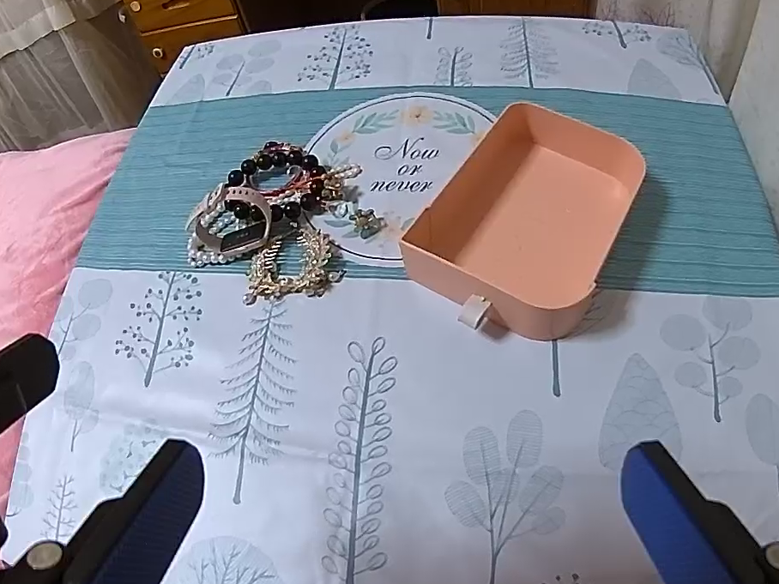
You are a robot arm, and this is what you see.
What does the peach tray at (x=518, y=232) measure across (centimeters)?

13.7

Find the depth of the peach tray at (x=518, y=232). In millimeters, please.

408

